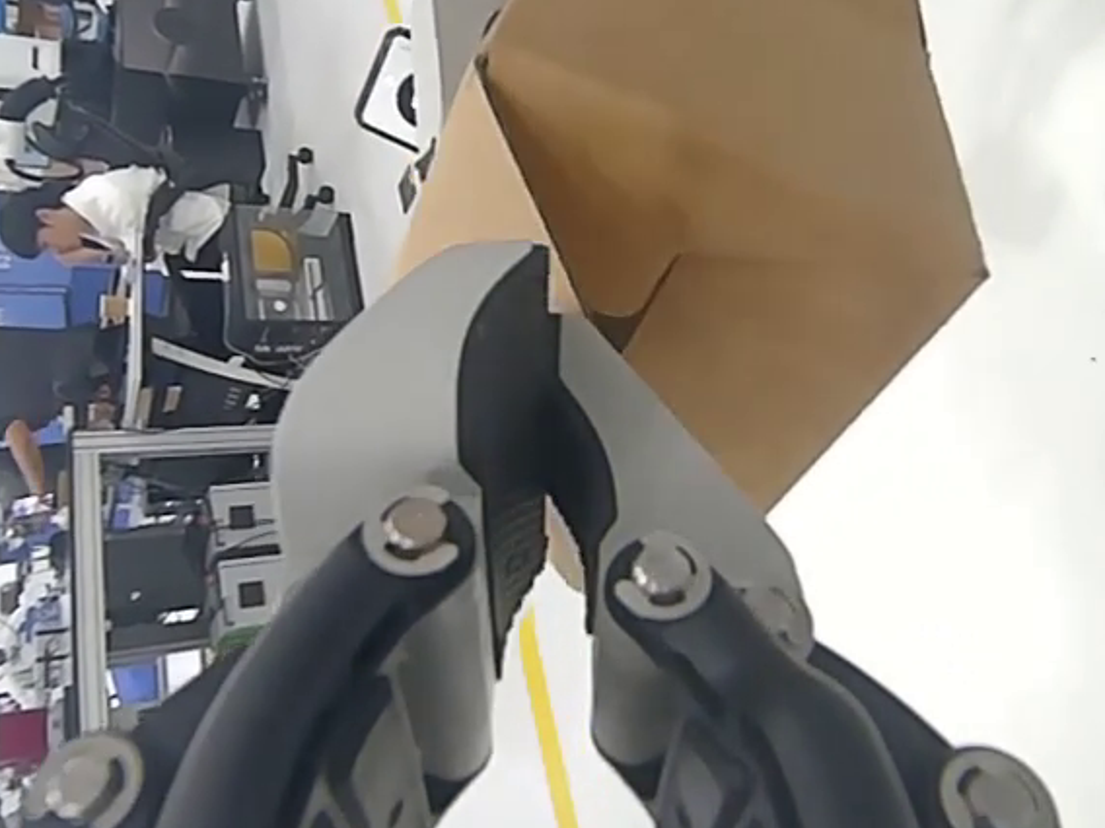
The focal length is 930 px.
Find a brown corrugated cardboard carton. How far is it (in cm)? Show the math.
Pixel: (699, 102)
Opposite edges: (506, 11), (953, 308)
Size in pixels = sqrt((953 - 506)^2 + (308 - 11)^2) = 537 px
Physical size ≈ 8.3 cm
Depth = focal length * physical size / size in pixels = 930 * 8.3 / 537 = 14.4 cm
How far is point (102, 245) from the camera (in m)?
3.166
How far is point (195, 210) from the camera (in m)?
3.277
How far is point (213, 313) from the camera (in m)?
3.232
